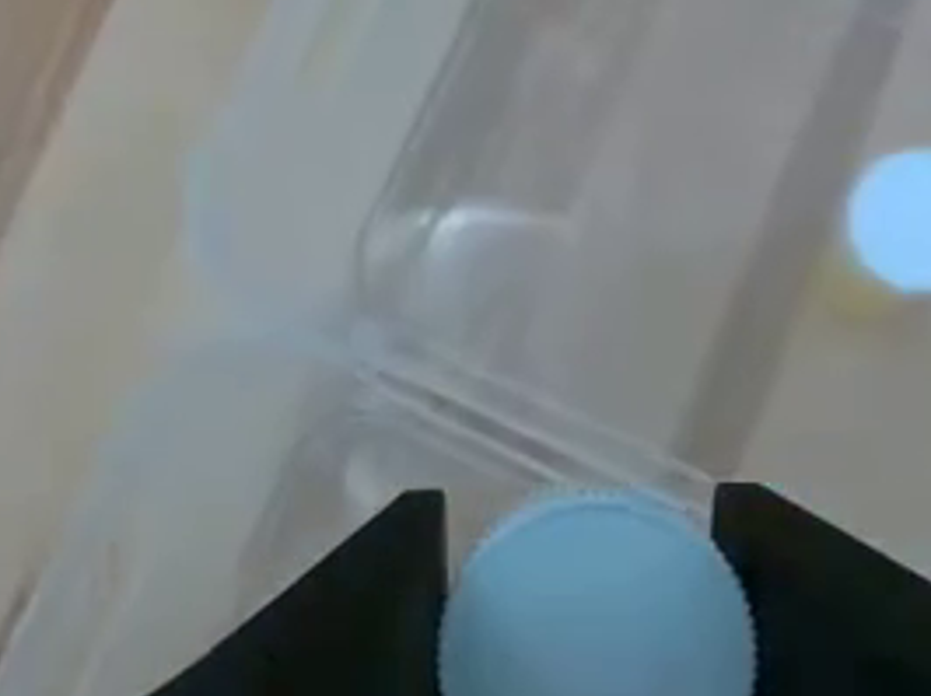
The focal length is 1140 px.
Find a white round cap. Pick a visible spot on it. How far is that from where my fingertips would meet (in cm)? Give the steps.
Where the fingertips would meet: pixel (576, 539), depth ≈ 11.0 cm
White round cap: pixel (925, 218), depth ≈ 20.2 cm
Forward = object depth − fingertip depth = 20.2 − 11.0 = 9.2 cm
Right of the fingertips ≈ 7.1 cm
Down from the fingertips ≈ -4.1 cm
Distance = √(forward² + right² + down²) = √(9.2² + 7.1² + (-4.1)²) = 12.3 cm
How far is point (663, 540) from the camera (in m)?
0.092
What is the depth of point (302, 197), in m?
0.288
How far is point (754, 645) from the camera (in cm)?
9.1
